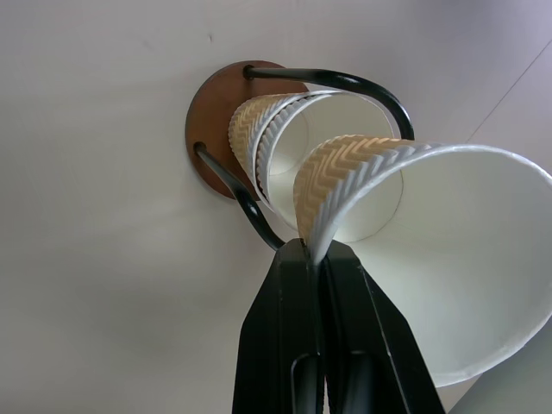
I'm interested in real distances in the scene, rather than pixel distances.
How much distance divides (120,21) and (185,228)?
0.490ft

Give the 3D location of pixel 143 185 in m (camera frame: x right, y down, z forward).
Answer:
(-0.094, -0.016, 0.249)

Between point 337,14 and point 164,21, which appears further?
point 337,14

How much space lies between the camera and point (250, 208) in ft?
0.51

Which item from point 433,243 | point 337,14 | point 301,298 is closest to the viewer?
point 301,298

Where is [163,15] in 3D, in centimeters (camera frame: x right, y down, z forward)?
(-6.9, -12.4, 21.6)

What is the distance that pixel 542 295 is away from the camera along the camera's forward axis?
91mm

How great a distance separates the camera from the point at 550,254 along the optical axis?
88mm

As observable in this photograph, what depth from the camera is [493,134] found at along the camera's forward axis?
40.7 cm

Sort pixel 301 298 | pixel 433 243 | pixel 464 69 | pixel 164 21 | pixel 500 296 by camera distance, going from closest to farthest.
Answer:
pixel 301 298
pixel 500 296
pixel 433 243
pixel 164 21
pixel 464 69

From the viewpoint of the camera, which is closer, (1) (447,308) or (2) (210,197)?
(1) (447,308)

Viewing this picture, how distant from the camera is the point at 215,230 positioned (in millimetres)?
287

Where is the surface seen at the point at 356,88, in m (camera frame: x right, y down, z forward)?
(0.037, -0.052, 0.148)

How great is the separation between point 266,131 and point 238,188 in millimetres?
43

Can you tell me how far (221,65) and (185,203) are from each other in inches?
4.19

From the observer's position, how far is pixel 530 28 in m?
0.37

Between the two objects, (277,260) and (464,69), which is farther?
(464,69)

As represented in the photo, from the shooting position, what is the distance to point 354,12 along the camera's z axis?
10.78 inches

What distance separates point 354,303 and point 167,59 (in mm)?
215

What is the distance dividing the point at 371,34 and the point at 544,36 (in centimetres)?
25.2

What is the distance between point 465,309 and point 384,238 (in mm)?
44

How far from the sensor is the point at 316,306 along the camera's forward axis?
6.8 cm

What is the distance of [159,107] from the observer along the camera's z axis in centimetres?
23.3
